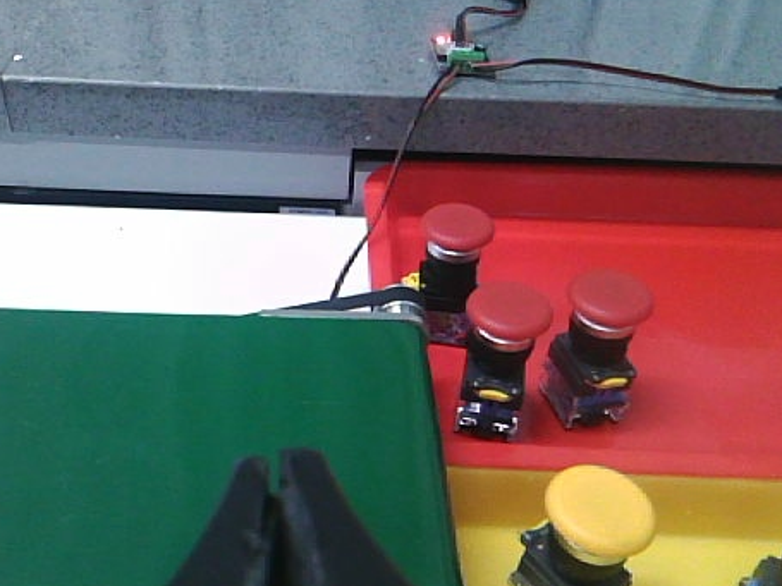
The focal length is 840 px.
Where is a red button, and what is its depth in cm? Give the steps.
Position in the image: (513, 313)
Edges: (468, 311), (550, 311)
Apparent size = 550 - 468 = 82 px
Physical size ≈ 3.7 cm
Distance = focal length · physical size / apparent size = 840 · 3.7 / 82 = 37.9 cm
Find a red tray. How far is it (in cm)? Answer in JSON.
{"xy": [724, 241], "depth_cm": 55.3}
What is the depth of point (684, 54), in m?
0.557
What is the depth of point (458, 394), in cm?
44.6
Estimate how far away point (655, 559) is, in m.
0.373
